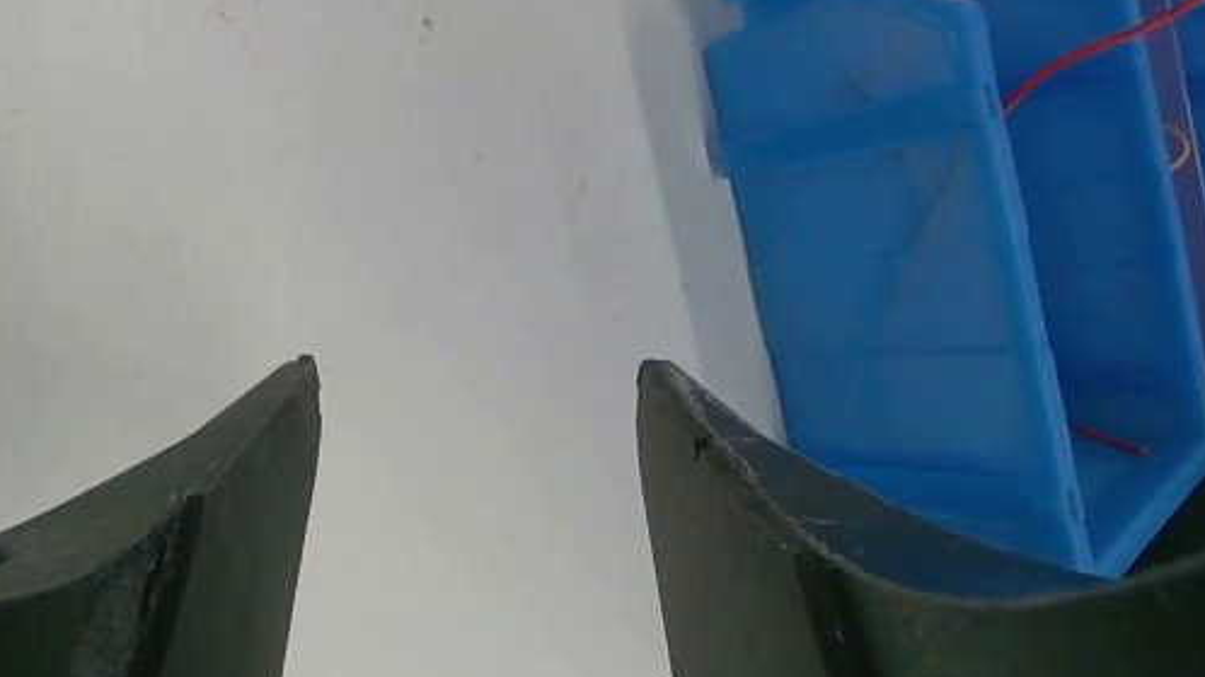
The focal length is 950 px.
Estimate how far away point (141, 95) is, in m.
0.25
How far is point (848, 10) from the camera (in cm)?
33.0
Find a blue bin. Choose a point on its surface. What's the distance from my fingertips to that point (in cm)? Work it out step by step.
Where the fingertips would meet: pixel (473, 383), depth ≈ 14.9 cm
Blue bin: pixel (973, 288), depth ≈ 31.7 cm
Forward = object depth - fingertip depth = 31.7 - 14.9 = 16.8 cm
Right of the fingertips ≈ 16.7 cm
Down from the fingertips ≈ -1.2 cm
Total distance = √(forward² + right² + down²) = √(16.8² + 16.7² + (-1.2)²) = 23.7 cm
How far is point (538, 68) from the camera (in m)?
0.34
